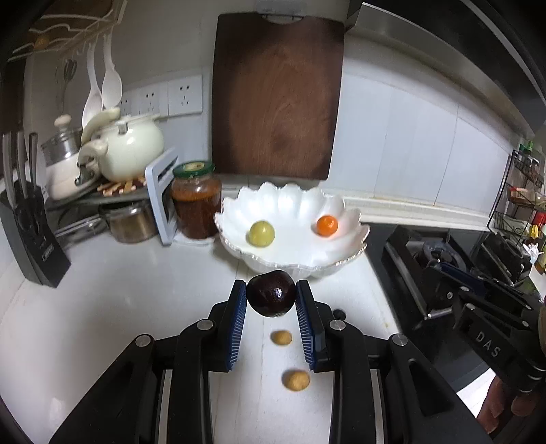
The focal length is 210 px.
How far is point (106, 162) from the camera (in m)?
0.290
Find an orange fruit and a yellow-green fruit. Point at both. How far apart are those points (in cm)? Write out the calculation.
Orange fruit: pixel (326, 224), depth ≈ 41.0 cm
Yellow-green fruit: pixel (261, 233), depth ≈ 37.3 cm
Offset across the image ≈ 12.9 cm
Depth offset = 41.0 - 37.3 = 3.7 cm
Straight-line distance = sqrt(offset across the image^2 + depth offset^2) = sqrt(12.9^2 + 3.7^2) = 13.4 cm
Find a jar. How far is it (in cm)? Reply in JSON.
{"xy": [195, 200], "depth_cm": 35.2}
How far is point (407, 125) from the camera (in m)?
0.398
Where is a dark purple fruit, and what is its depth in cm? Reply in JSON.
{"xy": [271, 298], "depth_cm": 11.0}
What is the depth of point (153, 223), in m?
0.395
